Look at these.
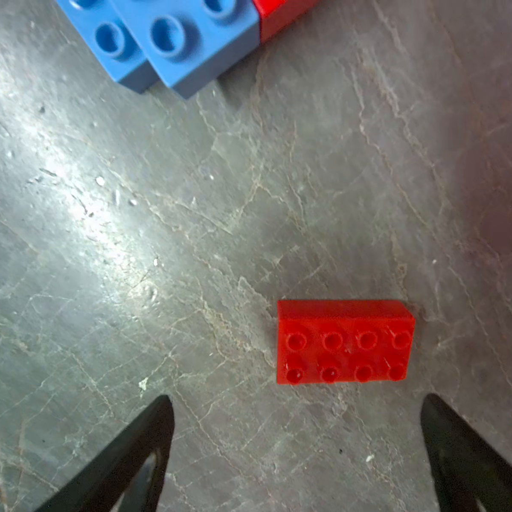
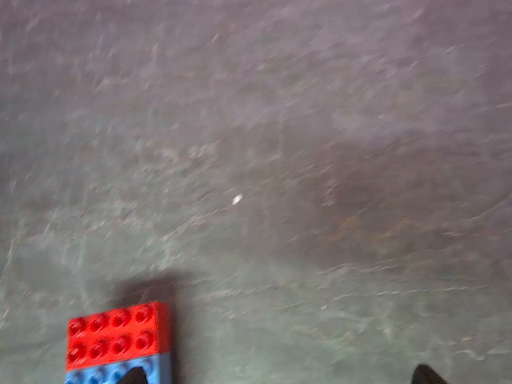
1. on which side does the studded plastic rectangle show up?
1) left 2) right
1
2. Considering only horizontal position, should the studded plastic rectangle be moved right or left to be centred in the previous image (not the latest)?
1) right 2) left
2
